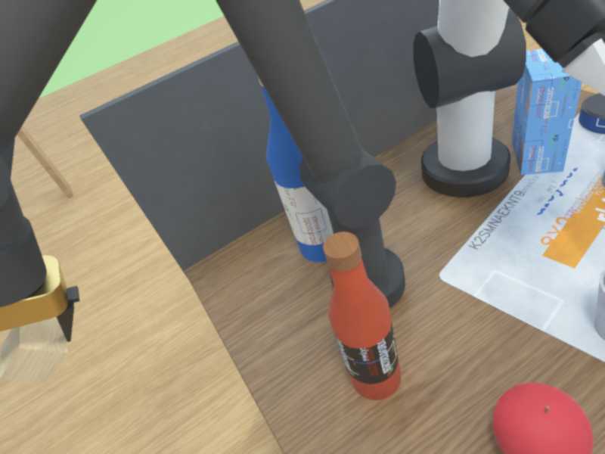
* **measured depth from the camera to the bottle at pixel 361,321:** 392 mm
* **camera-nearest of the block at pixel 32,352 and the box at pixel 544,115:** the block
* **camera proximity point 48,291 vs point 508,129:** point 48,291
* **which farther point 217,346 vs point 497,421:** point 217,346
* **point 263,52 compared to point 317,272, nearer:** point 263,52
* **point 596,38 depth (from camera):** 289 mm
